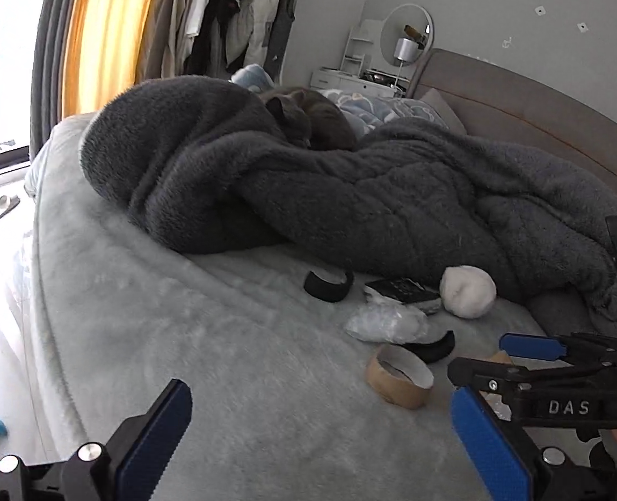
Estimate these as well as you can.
which farther the spot at pixel <406, 244> or the spot at pixel <582, 156>: the spot at pixel <582, 156>
distance from camera to the spot at pixel <273, 77>: 1865 mm
the spot at pixel <193, 274> depth: 289 mm
